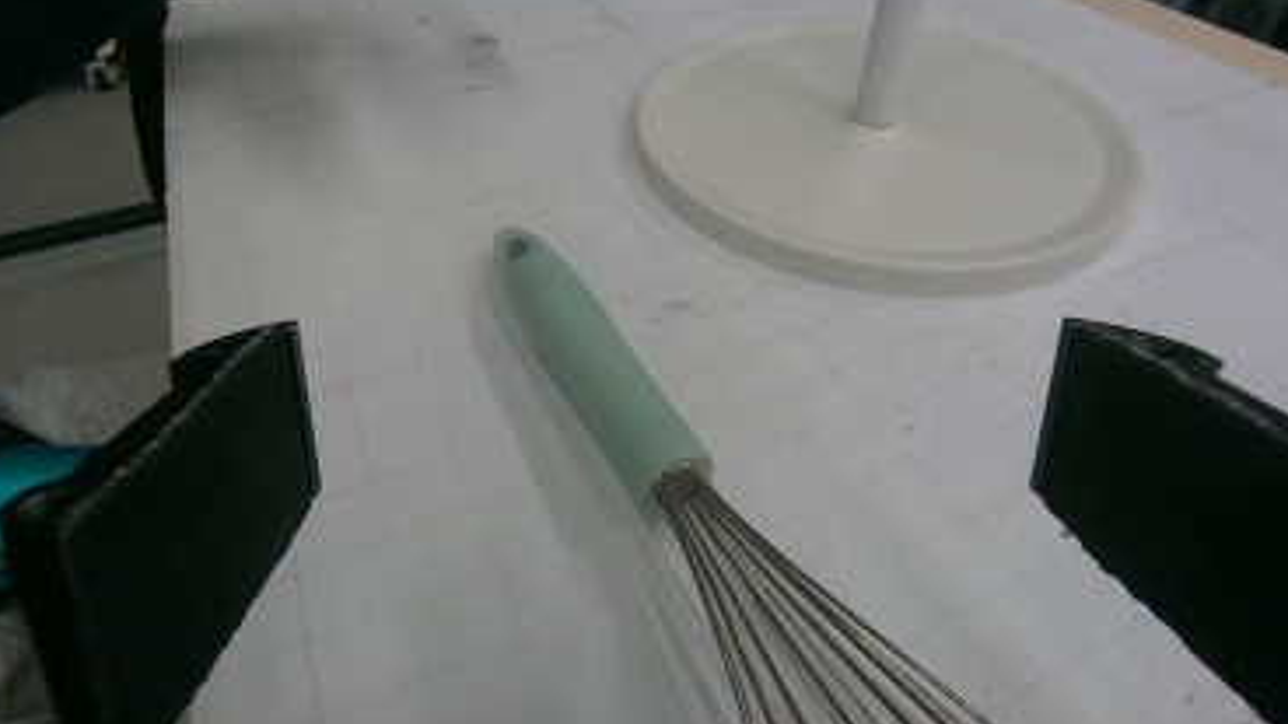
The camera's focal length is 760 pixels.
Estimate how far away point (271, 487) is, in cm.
8.0
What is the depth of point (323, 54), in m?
0.42
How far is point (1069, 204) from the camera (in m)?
0.28
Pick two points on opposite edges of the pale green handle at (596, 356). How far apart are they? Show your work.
Actual span ~ 2.2 cm
Edge pixels: (557, 383), (621, 340)
Apparent span = sqrt((621 - 557)**2 + (383 - 340)**2) = 77 px
